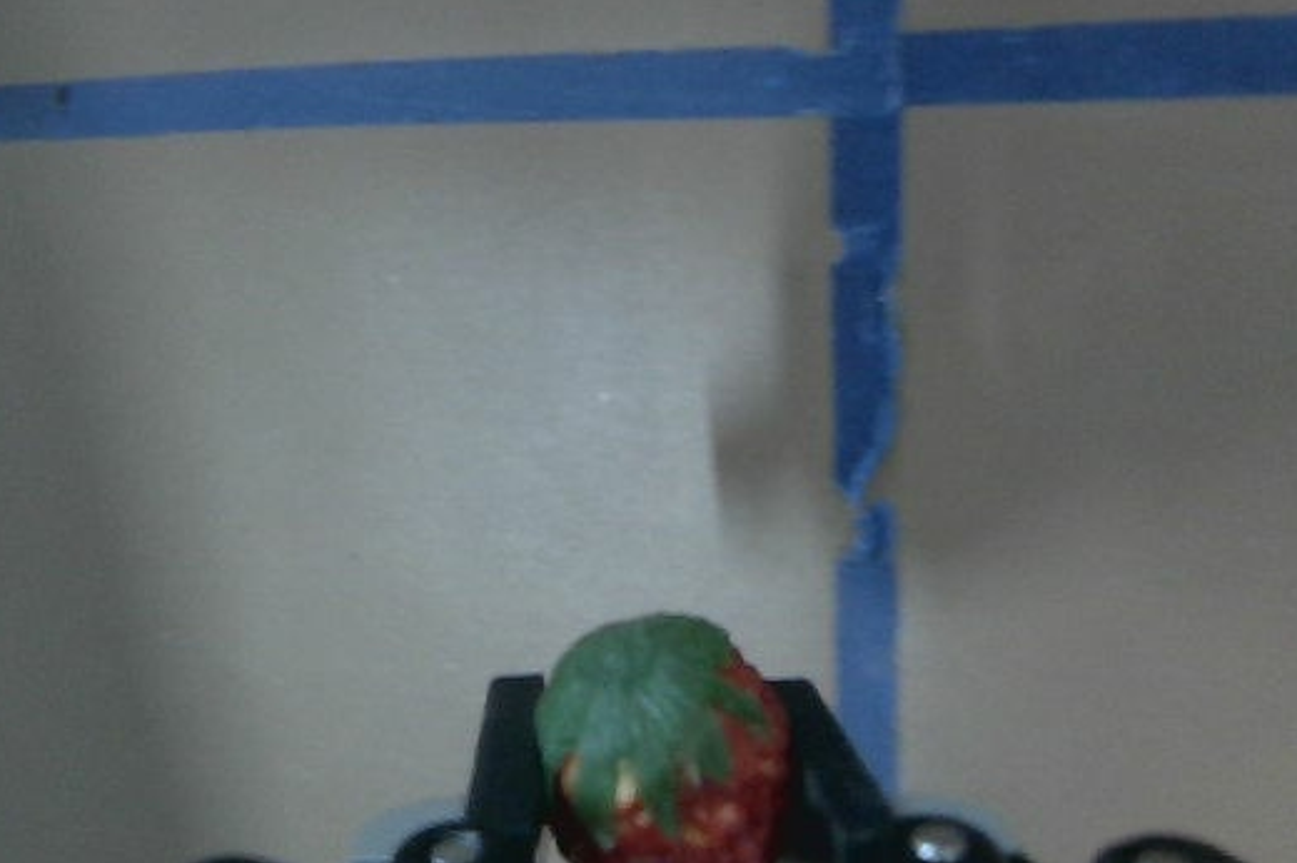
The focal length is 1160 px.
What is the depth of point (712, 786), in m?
0.124
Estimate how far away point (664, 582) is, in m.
0.192
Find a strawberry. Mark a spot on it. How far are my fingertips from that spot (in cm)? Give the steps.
Where the fingertips would meet: at (655, 749), depth ≈ 16.0 cm
Strawberry: at (667, 739), depth ≈ 12.5 cm
Forward = object depth - fingertip depth = 12.5 - 16.0 = -3.5 cm
Right of the fingertips ≈ -0.1 cm
Down from the fingertips ≈ -1.4 cm
Straight-line distance = √(forward² + right² + down²) = √((-3.5)² + (-0.1)² + (-1.4)²) = 3.8 cm
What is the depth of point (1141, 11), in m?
0.146
